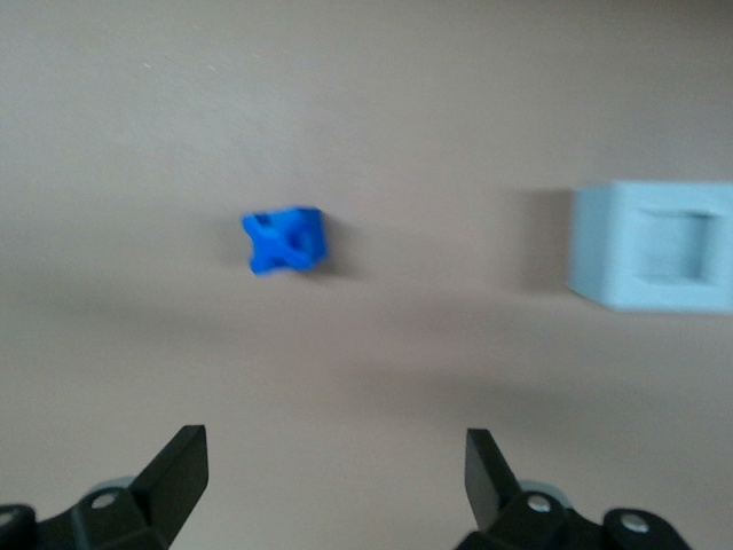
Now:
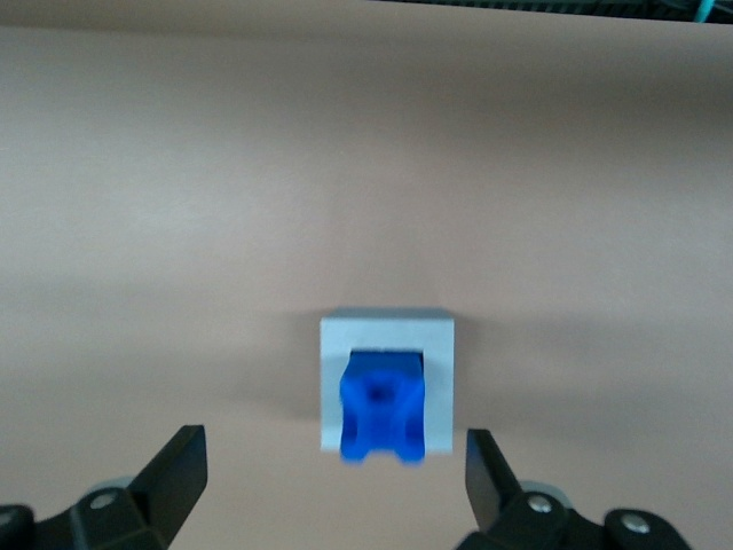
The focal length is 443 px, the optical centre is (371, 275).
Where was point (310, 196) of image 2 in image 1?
[575, 66]
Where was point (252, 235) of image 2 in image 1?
[508, 101]
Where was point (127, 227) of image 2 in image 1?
[378, 80]
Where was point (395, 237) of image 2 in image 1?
[654, 117]
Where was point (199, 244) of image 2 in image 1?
[452, 105]
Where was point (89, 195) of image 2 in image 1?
[341, 42]
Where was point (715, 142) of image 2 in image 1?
out of view
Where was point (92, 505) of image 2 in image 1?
on the gripper
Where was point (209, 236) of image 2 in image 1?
[463, 98]
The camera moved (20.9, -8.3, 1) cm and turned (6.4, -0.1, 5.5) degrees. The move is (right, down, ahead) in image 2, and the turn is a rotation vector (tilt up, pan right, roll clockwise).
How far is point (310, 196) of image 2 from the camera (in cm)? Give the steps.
Match in image 1: (575, 66)
Lens distortion: small
Without the rotation = (575, 66) rotated by (-6.4, 0.1, -5.5) degrees = (549, 106)
Disparity in x = 549 − 310 = 239 px
Pixels from centre = 549 − 371 = 178 px
Depth = (focal length × move right − pixels from centre × move ahead) ÷ disparity = (443 × 20.9 − 178 × 1) ÷ 239 = (9258.7 − 178) ÷ 239 = 9080.7 ÷ 239 = 38.0 cm
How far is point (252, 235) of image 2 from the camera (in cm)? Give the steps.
Match in image 1: (508, 101)
Lens distortion: small
Without the rotation = (508, 101) rotated by (-6.4, 0.1, -5.5) degrees = (489, 144)
Disparity in x = 489 − 252 = 237 px
Pixels from centre = 489 − 371 = 118 px
Depth = (focal length × move right − pixels from centre × move ahead) ÷ disparity = (443 × 20.9 − 118 × 1) ÷ 237 = (9258.7 − 118) ÷ 237 = 9140.7 ÷ 237 = 38.6 cm
